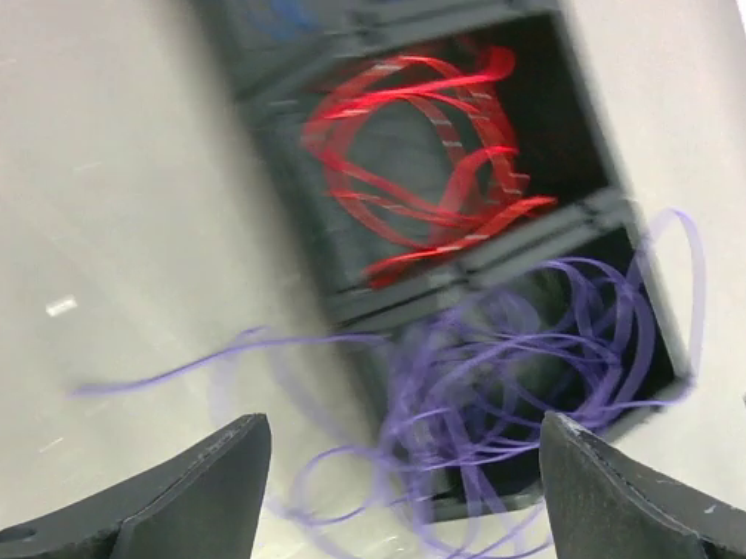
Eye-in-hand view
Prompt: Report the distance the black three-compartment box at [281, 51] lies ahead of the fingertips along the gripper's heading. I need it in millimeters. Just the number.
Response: 199

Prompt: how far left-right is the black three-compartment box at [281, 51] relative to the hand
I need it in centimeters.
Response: 5.7 to the left

